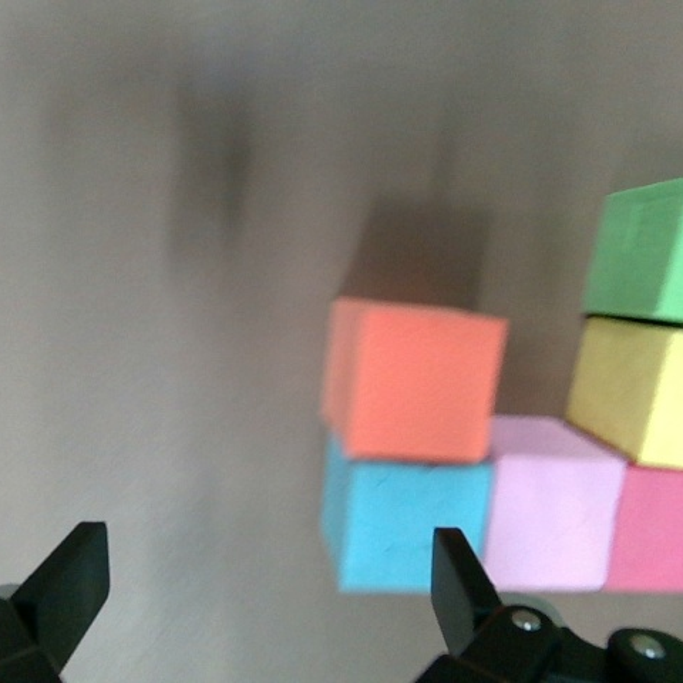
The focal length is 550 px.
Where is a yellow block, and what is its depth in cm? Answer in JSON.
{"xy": [660, 392], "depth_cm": 23.6}
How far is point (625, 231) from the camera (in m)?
0.264
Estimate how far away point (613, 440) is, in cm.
26.0
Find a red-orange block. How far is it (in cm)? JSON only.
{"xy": [410, 376], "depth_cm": 22.2}
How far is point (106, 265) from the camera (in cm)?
26.0
